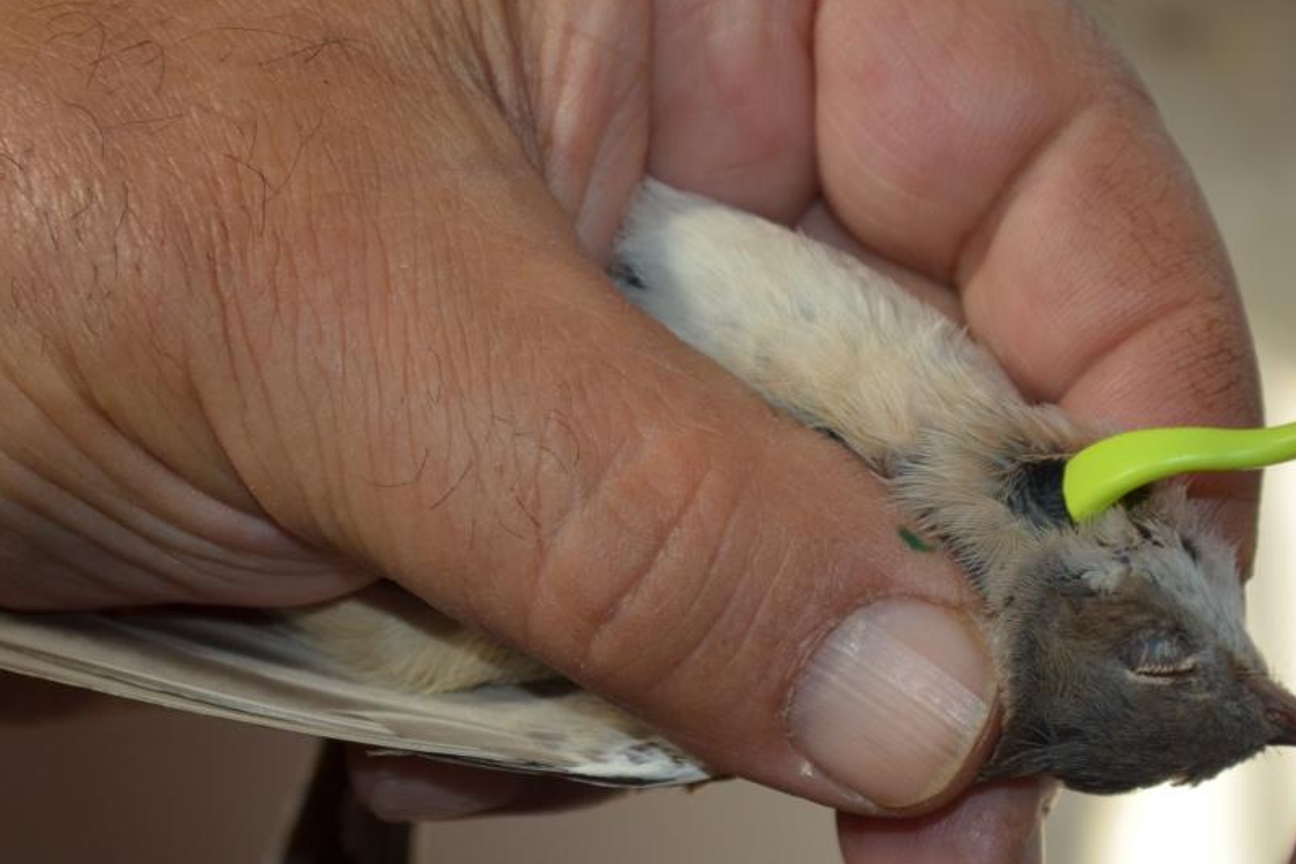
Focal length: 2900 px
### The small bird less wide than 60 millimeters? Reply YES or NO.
YES

